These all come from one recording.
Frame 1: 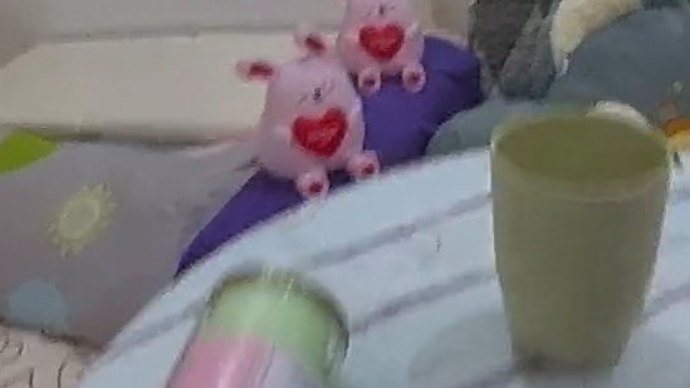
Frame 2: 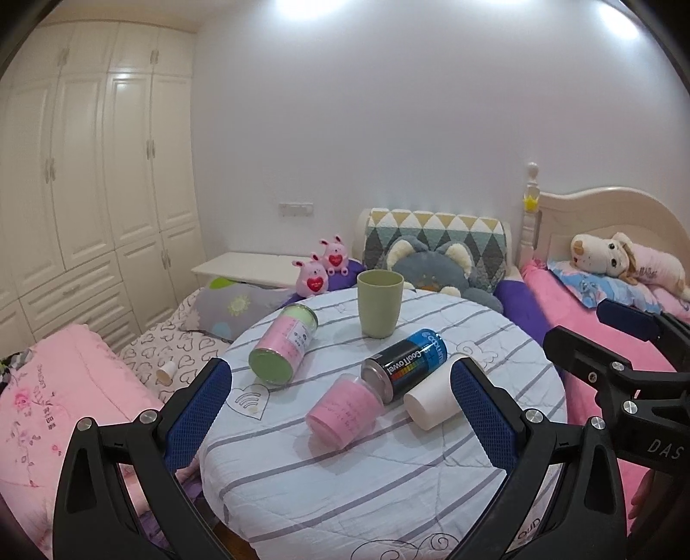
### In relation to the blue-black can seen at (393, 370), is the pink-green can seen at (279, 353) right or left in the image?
left

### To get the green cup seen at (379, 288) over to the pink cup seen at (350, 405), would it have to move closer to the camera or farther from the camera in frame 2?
closer

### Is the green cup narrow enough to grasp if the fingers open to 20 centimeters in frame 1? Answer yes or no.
yes

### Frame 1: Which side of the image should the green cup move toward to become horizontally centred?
left

